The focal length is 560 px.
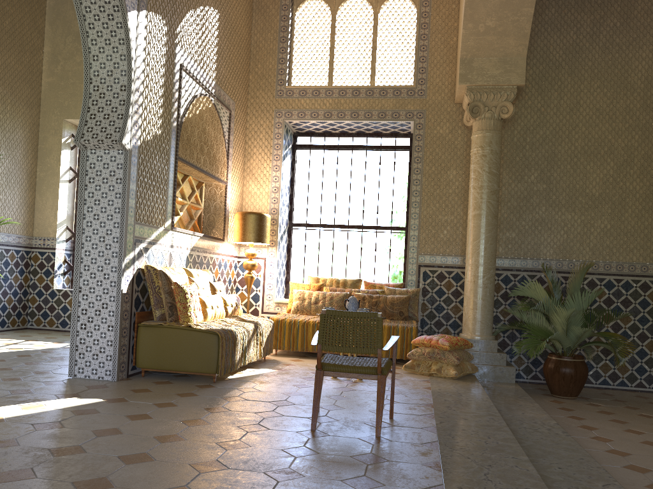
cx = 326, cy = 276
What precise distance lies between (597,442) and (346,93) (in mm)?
8401

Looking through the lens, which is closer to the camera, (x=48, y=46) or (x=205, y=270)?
(x=205, y=270)

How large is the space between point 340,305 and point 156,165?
4.63m

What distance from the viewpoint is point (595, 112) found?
11343 mm

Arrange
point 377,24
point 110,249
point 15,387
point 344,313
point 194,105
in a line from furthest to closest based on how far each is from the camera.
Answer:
point 377,24
point 194,105
point 110,249
point 15,387
point 344,313

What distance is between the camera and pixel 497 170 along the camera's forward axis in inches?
426

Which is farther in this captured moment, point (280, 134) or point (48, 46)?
point (48, 46)

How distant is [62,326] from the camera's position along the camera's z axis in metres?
13.1

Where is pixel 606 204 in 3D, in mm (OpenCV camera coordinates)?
(5591, -1440, 11289)

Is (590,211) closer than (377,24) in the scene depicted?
Yes

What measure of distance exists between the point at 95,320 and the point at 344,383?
358 cm

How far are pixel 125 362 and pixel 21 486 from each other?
13.3 feet

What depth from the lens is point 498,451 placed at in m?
5.21

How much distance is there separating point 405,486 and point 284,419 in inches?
82.2

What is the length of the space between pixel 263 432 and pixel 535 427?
3.56 meters

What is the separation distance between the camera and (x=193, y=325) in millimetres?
7880

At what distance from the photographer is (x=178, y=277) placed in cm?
832

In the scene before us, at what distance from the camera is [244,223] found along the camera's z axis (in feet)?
37.1

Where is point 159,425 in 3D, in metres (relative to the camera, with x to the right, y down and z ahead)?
(-1.62, 1.45, 5.48)

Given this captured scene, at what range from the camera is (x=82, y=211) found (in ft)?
25.0

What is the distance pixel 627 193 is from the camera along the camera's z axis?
11.2 metres

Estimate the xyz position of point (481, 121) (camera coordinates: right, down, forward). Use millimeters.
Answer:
(2969, -2963, 10842)

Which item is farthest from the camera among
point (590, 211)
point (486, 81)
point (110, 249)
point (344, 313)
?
point (590, 211)
